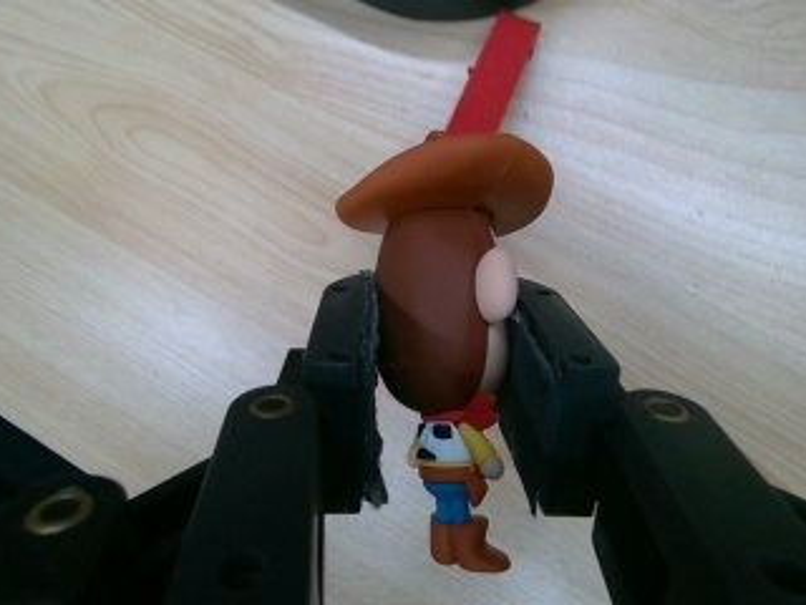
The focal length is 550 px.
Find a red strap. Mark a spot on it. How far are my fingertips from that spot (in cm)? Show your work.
Where the fingertips would meet: pixel (435, 334), depth ≈ 11.2 cm
Red strap: pixel (505, 54), depth ≈ 20.3 cm
Ahead = object depth - fingertip depth = 20.3 - 11.2 = 9.1 cm
Right of the fingertips ≈ 3.3 cm
Down from the fingertips ≈ -9.9 cm
Distance = √(ahead² + right² + down²) = √(9.1² + 3.3² + (-9.9)²) = 13.8 cm
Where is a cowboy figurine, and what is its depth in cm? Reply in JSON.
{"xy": [462, 190], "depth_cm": 9.7}
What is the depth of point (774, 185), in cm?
19.6
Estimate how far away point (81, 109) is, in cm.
24.5
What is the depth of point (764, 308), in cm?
19.3
